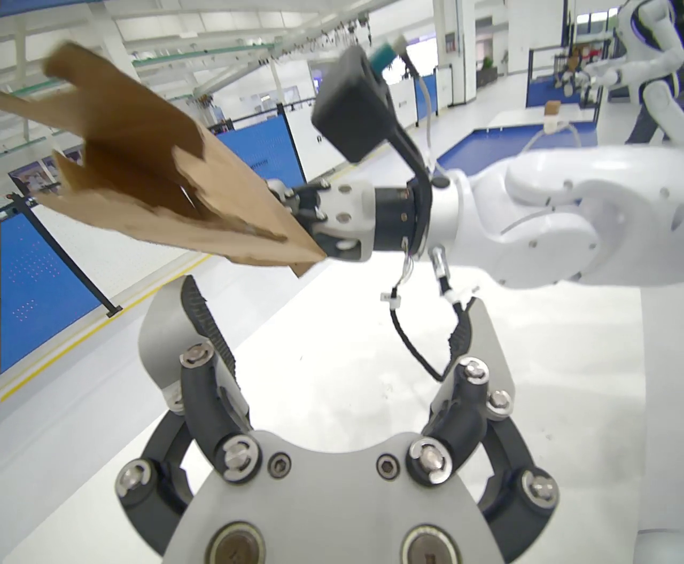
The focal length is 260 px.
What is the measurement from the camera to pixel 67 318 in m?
2.205

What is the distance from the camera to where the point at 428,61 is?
5.166 meters

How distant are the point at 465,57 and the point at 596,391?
7117mm

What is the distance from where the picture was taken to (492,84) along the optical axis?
5.467 metres

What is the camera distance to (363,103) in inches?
4.45

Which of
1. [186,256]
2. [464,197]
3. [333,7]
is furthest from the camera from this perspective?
[333,7]

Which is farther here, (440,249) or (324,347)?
(324,347)

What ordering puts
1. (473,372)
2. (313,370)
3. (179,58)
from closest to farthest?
(473,372) < (313,370) < (179,58)

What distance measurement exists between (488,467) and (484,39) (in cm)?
788.7

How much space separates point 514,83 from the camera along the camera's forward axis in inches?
188.85

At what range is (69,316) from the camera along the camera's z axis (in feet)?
7.256

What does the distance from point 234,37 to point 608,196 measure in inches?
260.76

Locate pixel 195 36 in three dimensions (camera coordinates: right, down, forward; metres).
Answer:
(-2.347, -4.301, 4.028)

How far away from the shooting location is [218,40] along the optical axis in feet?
14.167

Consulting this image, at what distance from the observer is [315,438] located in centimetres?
34.6

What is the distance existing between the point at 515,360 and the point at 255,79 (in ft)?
21.322

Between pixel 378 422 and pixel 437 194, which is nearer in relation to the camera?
pixel 437 194

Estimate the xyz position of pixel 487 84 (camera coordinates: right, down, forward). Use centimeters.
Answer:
(356.0, -468.6, 553.4)

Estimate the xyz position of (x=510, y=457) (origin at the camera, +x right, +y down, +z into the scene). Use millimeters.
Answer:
(52, 49, 70)

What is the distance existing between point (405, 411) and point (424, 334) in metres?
0.142

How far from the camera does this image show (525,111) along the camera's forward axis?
2029mm

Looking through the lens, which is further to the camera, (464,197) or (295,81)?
(295,81)

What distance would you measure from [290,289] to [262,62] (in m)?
5.433
